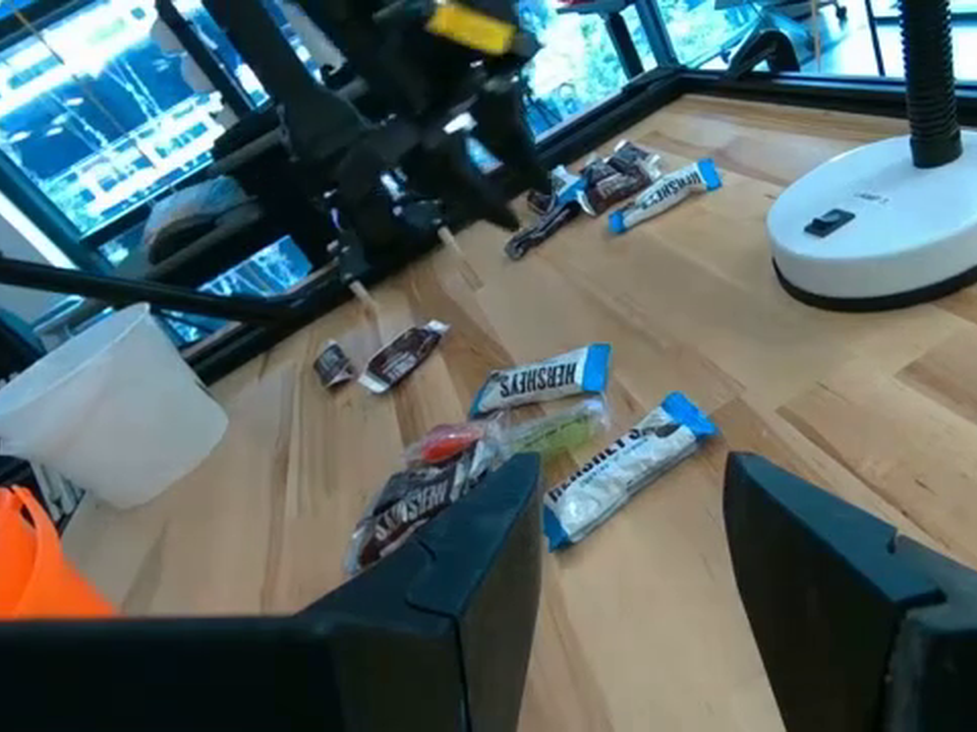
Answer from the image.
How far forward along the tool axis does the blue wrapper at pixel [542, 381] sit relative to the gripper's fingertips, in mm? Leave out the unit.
261
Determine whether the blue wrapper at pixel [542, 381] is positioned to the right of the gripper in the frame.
no
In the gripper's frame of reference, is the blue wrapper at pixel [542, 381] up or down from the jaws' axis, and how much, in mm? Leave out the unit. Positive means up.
-88
